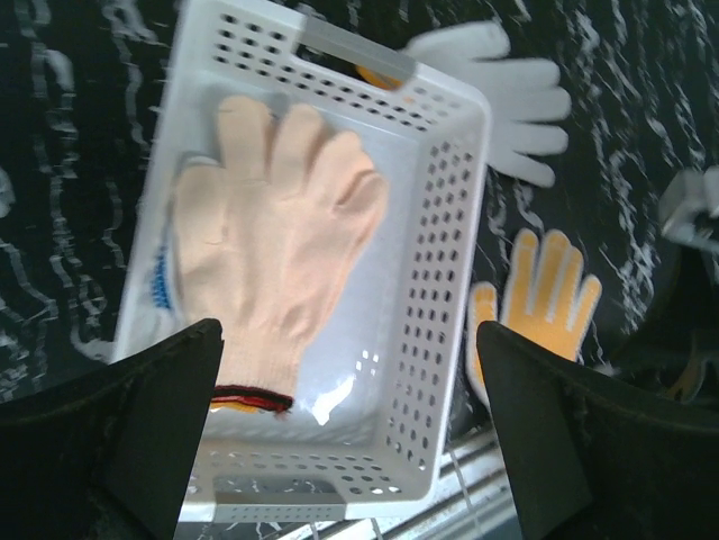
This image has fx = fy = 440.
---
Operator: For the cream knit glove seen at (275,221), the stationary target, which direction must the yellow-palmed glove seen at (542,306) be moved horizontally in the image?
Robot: left
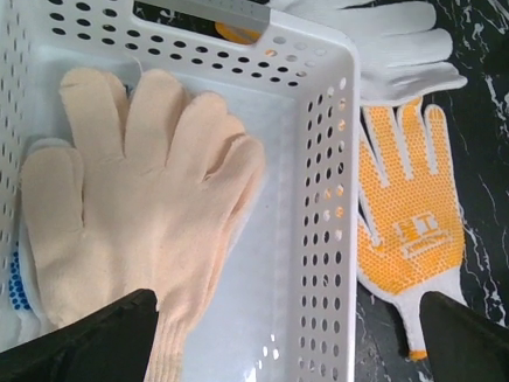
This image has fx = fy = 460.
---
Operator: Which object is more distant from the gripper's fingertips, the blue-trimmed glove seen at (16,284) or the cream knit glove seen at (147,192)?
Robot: blue-trimmed glove
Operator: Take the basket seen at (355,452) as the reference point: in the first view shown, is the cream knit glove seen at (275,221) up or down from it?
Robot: up
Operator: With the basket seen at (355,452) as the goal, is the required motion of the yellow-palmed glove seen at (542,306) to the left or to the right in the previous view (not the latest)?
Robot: left
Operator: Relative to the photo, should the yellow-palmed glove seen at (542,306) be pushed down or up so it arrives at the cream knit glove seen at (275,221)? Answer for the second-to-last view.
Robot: up
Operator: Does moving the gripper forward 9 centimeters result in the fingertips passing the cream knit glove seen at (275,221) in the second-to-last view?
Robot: No.
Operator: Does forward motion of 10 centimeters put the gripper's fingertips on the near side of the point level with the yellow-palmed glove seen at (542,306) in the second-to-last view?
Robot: Yes.
